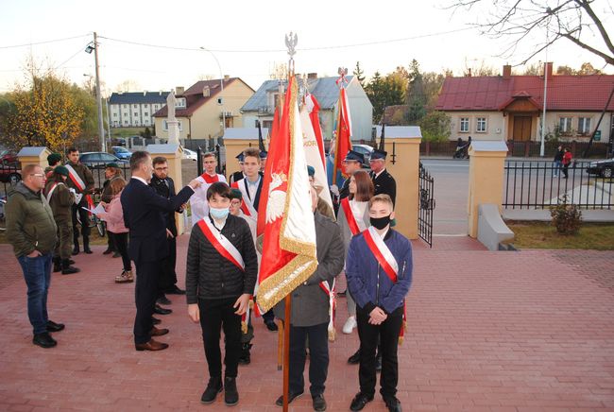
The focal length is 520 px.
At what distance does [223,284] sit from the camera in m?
4.46

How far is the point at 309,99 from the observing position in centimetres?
812

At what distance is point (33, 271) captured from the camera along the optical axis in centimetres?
572

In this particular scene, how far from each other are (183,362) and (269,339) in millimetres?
1046

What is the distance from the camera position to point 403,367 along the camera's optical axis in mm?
5297

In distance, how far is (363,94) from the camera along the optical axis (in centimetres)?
5516

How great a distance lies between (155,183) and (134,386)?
9.98ft

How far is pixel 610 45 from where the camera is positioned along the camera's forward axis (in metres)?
11.7

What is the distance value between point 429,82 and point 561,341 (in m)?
66.4

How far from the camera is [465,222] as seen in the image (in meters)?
13.6

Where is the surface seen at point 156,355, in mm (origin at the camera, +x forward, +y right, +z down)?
(5574, -1608, 1598)

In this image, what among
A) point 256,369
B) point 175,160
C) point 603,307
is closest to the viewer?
point 256,369

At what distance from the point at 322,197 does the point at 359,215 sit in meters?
0.50

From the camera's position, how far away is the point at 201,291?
14.8 feet

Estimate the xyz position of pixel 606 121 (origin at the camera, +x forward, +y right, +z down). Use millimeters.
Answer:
(42562, 24448, -6892)

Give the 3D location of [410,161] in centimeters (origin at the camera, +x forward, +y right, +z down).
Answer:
(1102, 218, -95)

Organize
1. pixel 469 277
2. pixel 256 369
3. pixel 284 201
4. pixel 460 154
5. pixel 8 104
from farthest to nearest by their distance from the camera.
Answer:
pixel 460 154, pixel 8 104, pixel 469 277, pixel 256 369, pixel 284 201

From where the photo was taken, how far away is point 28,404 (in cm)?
462

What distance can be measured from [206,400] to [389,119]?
167 ft

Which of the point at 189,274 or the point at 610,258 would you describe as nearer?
the point at 189,274

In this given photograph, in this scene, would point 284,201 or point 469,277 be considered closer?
point 284,201

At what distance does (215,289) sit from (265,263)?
1.78 feet
